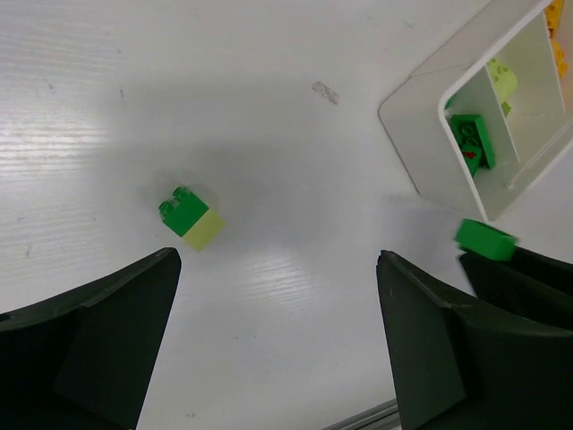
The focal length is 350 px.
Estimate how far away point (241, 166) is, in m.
0.31
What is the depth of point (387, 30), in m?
0.34
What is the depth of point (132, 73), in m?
0.26
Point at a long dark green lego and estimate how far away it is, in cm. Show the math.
Pixel: (182, 210)
Edges: (167, 225), (195, 195)
Apparent span = √((195 - 167)² + (225 - 195)²) = 41 px
Real span ≈ 3.1 cm
Distance = focal length × real span / apparent span = 350 × 3.1 / 41 = 26.5 cm
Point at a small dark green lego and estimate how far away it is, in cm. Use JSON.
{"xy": [478, 237], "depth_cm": 27.1}
